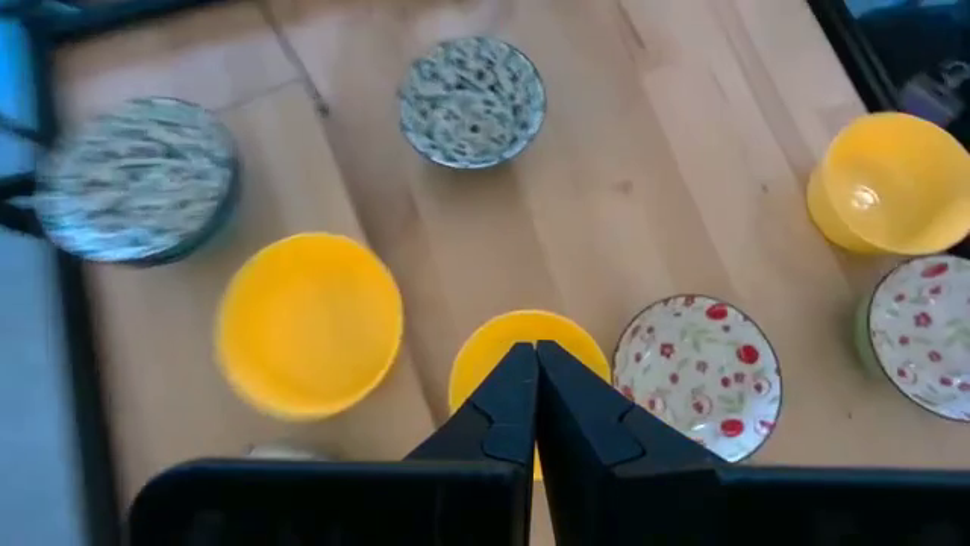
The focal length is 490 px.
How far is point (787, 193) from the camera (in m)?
0.437
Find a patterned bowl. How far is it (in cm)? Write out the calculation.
Location: (694, 361)
Edge pixels: (634, 320), (776, 417)
Span in pixels = √((776 - 634)² + (417 - 320)²) = 172 px
Actual span ≈ 12.0 cm
Distance = focal length · actual span / span in pixels = 490 · 12.0 / 172 = 34.2 cm
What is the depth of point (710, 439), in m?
0.353
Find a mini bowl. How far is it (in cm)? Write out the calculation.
Location: (914, 313)
Edge pixels: (912, 260), (912, 401)
Span in pixels = 401 - 260 = 141 px
Actual span ≈ 10.8 cm
Distance = focal length · actual span / span in pixels = 490 · 10.8 / 141 = 37.5 cm
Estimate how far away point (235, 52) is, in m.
0.472
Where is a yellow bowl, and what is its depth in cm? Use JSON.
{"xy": [311, 311], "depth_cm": 35.5}
